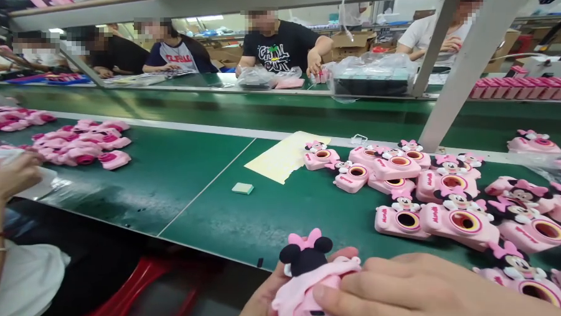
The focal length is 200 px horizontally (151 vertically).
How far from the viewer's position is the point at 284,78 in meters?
1.04

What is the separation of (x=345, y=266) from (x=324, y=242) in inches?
1.32

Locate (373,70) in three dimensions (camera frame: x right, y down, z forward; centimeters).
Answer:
(38.9, -48.9, 73.4)

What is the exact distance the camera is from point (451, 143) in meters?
1.06

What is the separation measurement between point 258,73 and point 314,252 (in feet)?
3.62

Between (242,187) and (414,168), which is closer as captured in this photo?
(414,168)

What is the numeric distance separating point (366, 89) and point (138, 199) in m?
0.91

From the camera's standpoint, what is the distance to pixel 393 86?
730 mm

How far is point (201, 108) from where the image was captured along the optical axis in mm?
1834

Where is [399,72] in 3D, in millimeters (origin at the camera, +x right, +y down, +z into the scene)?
(518, -499, 748)

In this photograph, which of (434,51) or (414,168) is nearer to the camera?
(414,168)

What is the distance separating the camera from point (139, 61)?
2.00 m

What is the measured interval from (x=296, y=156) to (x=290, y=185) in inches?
4.52

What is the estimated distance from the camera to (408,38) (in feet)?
3.41

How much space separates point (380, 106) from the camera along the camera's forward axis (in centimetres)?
86.1

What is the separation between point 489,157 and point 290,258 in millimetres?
597

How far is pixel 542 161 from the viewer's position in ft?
1.16

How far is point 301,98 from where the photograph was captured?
970 mm

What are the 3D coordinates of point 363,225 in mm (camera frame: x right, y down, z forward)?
(162, 174, 372)

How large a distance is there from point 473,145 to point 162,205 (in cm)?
158.3

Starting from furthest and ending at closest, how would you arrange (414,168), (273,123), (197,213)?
(273,123)
(197,213)
(414,168)

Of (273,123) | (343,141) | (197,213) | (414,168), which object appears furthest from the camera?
(273,123)

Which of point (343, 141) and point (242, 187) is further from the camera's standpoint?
point (343, 141)
